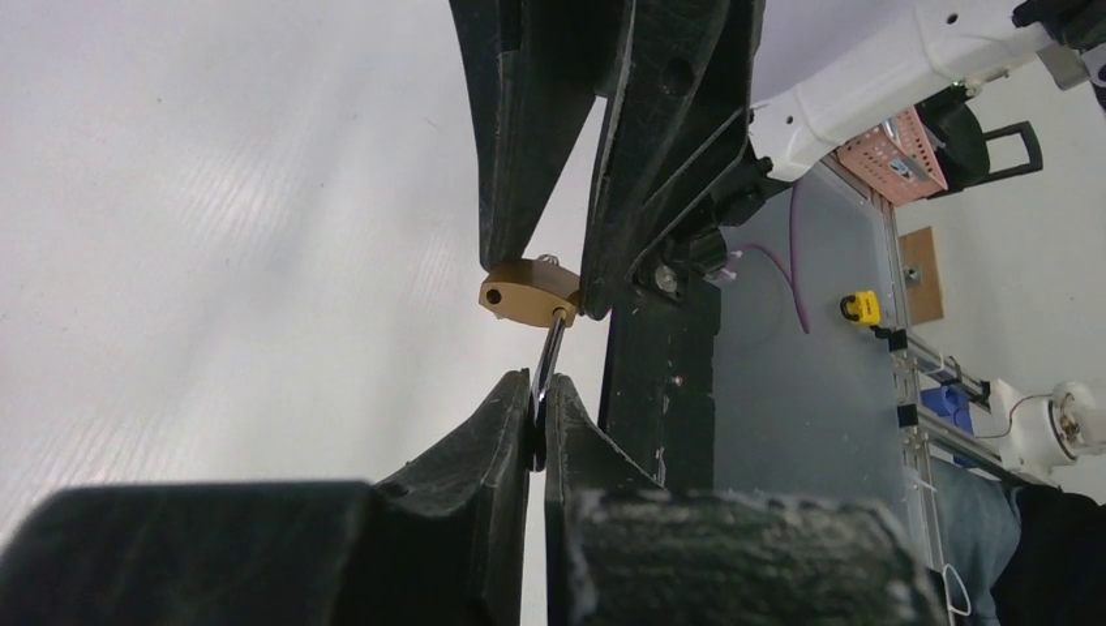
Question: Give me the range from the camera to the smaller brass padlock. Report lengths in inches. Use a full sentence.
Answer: The smaller brass padlock appears at a camera distance of 6.8 inches.

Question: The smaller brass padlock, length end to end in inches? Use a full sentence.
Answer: The length of the smaller brass padlock is about 1.2 inches.

